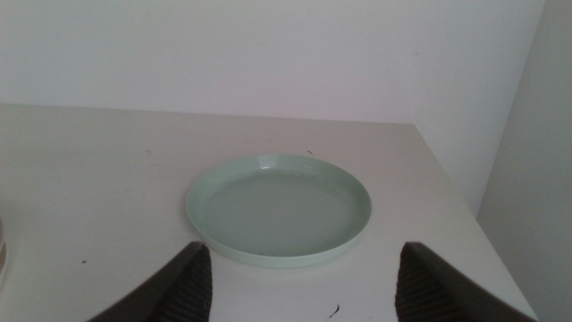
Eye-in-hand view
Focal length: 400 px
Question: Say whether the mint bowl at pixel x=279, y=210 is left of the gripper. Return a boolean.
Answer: True

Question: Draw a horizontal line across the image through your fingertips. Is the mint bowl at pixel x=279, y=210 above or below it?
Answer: Above

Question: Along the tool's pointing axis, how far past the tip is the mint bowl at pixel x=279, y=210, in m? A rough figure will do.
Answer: 0.28

